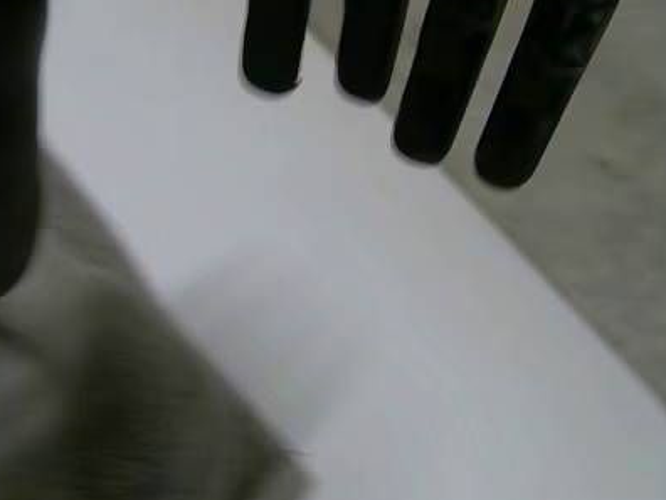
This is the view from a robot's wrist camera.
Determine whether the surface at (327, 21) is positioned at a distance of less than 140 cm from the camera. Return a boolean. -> True
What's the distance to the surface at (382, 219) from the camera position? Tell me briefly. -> Maybe 50.9 cm.
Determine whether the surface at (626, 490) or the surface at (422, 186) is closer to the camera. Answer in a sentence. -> The surface at (626, 490) is closest.
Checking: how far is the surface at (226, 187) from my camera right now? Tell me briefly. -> 40.4 cm from the camera.
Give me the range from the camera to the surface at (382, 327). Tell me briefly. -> Estimated at 41.0 cm.
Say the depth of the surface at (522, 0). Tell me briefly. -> Around 57.9 cm.
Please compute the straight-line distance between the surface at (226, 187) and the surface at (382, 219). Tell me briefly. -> 14.7 cm or so.
